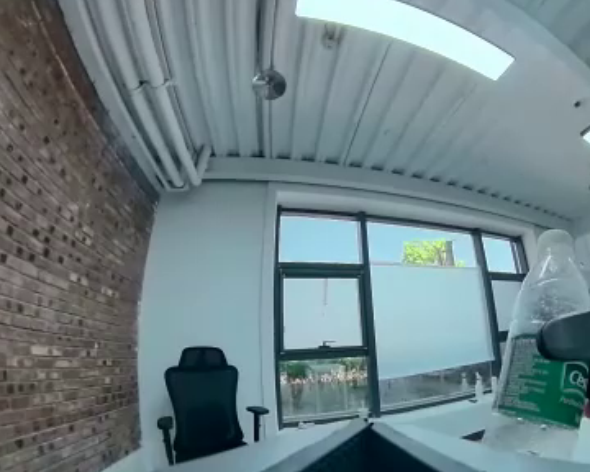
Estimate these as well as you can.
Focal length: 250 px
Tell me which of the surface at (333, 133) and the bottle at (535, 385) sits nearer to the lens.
bottle at (535, 385)

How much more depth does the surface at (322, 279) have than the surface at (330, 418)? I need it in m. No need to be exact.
0.6

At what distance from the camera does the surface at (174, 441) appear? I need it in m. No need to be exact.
1.2

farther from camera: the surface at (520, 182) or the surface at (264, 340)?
surface at (520, 182)

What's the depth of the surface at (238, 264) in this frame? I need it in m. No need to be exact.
2.2

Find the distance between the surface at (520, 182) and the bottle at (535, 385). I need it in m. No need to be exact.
3.5

